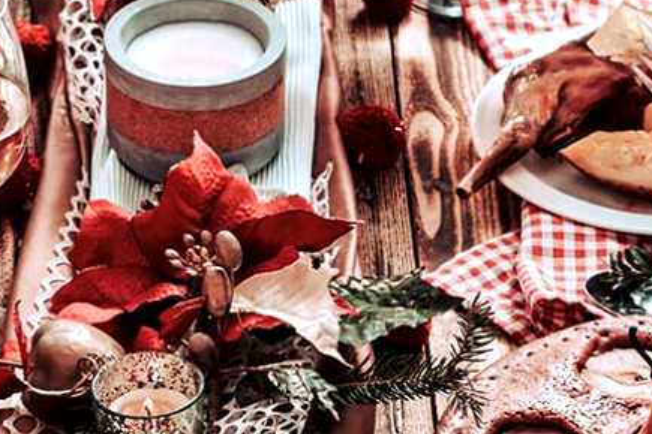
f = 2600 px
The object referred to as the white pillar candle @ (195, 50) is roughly 0.08 meters long.
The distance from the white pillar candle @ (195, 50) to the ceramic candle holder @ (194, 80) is 0.05 meters.
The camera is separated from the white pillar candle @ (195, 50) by 1.57 meters.
